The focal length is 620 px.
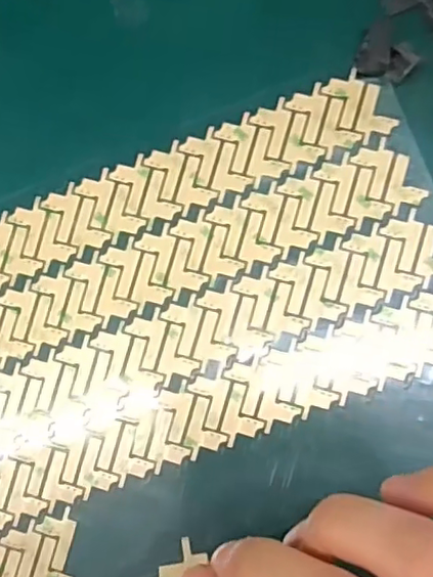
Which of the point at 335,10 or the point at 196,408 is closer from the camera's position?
the point at 196,408

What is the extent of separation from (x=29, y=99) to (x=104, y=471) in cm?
16.9

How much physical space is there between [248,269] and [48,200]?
95mm

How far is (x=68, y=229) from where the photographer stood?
11.03 inches

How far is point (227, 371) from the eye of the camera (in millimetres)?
265

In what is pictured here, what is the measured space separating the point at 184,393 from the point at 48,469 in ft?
0.22

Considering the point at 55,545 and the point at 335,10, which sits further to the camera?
the point at 335,10

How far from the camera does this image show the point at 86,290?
0.28 m

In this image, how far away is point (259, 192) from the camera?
27.9 centimetres

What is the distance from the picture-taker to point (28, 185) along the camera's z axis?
28.5cm

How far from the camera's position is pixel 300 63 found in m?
0.29

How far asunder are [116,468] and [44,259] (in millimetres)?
98

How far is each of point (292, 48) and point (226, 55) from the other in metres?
0.03

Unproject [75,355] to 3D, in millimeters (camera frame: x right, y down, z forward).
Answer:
(-62, 30, 270)

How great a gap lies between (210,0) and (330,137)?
8.3cm

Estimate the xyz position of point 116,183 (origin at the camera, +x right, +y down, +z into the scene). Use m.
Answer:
(-0.045, -0.045, 0.282)

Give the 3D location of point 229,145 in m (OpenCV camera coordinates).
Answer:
(0.005, -0.061, 0.284)

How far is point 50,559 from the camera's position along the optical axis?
255 mm

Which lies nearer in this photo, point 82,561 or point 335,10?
point 82,561

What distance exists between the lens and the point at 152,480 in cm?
25.6

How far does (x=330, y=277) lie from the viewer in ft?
0.89
